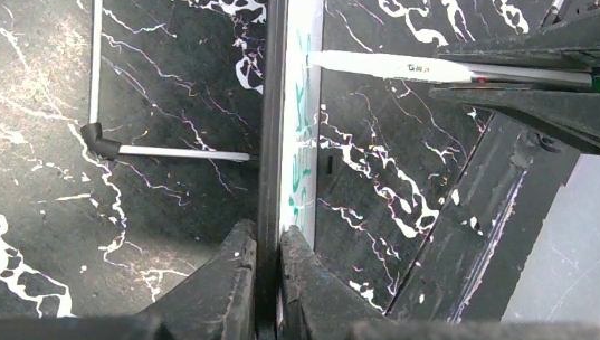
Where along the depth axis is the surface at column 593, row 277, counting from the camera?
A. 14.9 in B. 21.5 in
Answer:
B.
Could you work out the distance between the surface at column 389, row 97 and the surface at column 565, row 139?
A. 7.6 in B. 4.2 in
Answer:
A.
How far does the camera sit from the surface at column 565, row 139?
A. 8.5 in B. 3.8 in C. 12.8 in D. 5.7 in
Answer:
A.
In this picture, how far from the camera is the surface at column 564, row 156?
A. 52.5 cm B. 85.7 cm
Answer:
A.
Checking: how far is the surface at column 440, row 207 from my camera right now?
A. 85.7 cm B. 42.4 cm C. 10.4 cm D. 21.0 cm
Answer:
B.
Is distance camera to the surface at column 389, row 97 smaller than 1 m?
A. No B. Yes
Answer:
B.
